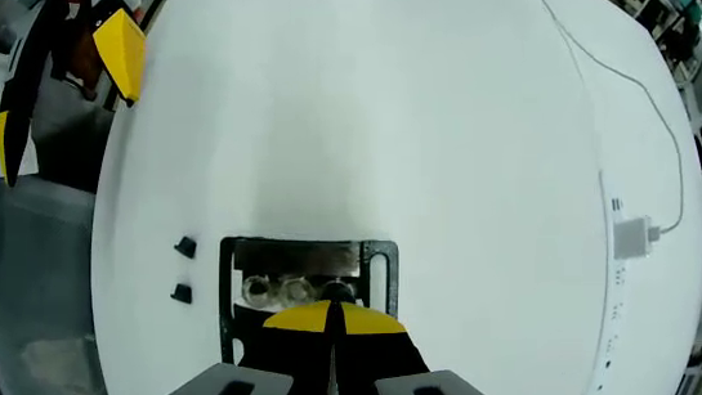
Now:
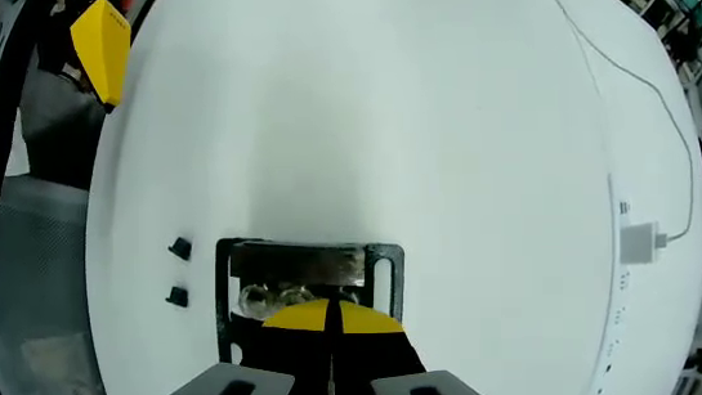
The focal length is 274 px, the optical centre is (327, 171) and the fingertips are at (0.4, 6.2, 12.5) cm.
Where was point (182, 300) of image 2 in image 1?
[186, 297]
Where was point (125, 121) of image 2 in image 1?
[129, 127]
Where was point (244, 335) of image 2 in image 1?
[246, 332]
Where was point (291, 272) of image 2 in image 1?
[291, 264]
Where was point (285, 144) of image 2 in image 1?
[284, 148]
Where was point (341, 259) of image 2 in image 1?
[337, 251]
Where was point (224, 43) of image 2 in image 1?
[226, 53]
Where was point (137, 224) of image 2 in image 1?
[143, 224]
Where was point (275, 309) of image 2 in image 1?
[276, 301]
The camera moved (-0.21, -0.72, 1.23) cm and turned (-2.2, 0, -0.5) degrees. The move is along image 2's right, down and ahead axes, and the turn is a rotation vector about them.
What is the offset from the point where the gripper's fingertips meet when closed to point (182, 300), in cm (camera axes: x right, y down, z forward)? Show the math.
In image 1: (186, 297)
Lens distortion: too large to triangulate
Estimated depth ≈ 17.7 cm
Right of the camera ≈ -11.5 cm
Down from the camera ≈ 10.2 cm
Offset = (right, down, depth) − fingertips = (-11.5, 10.2, 17.7) − (0.4, 6.2, 12.5) = (-11.9, 4.0, 5.2) cm
Would the fingertips close on that exact spot? no
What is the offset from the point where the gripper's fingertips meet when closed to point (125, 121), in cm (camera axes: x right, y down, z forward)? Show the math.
In image 1: (129, 127)
Lens distortion: too large to triangulate
Estimated depth ≈ 22.8 cm
Right of the camera ≈ -21.4 cm
Down from the camera ≈ -5.3 cm
Offset = (right, down, depth) − fingertips = (-21.4, -5.3, 22.8) − (0.4, 6.2, 12.5) = (-21.8, -11.5, 10.3) cm
Would the fingertips close on that exact spot? no
